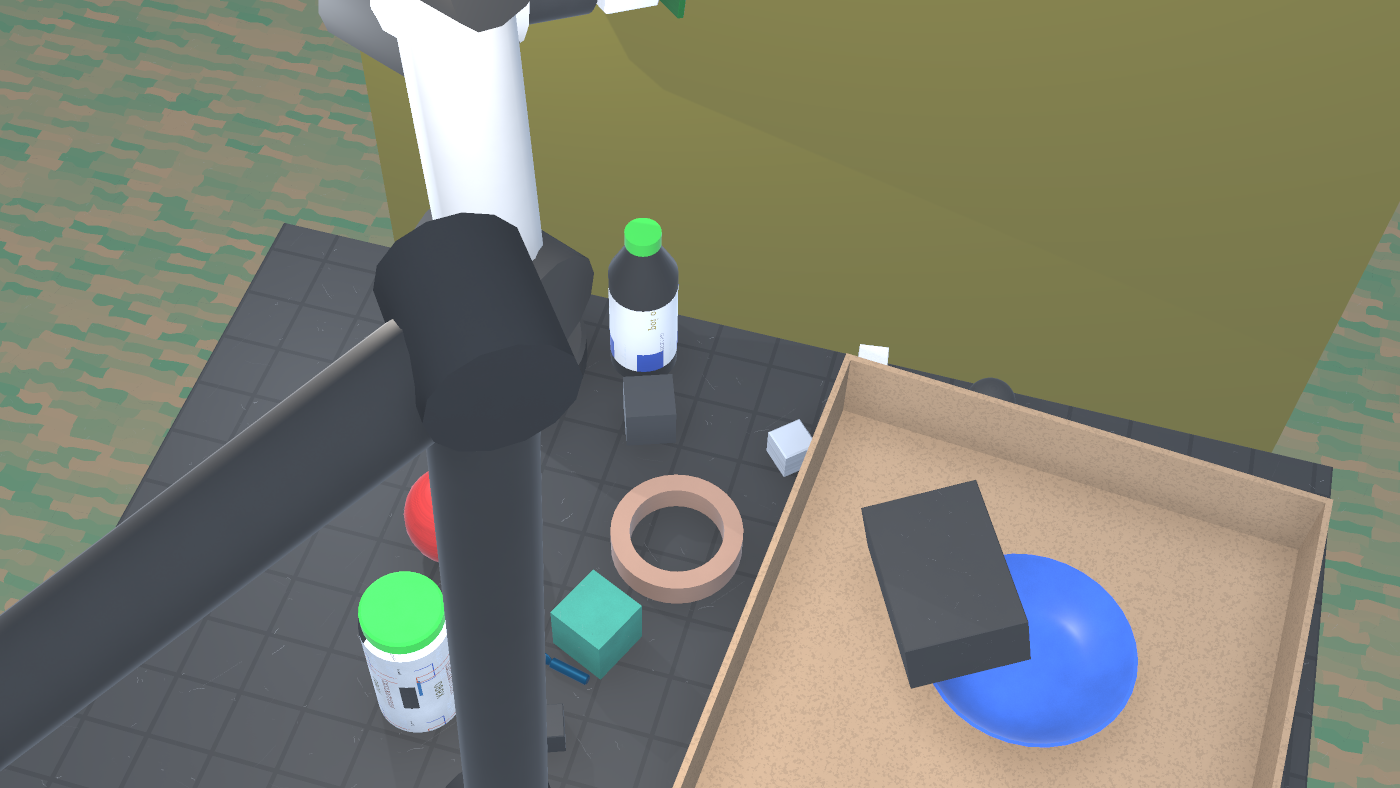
The spot at (994, 105) lies at roughly 1.57 metres from the camera.
The bottle at (643, 303) lies at roughly 1.45 metres from the camera.
Straight-line distance, the bowl at (1061, 665) to the box at (946, 584): 0.13 metres.
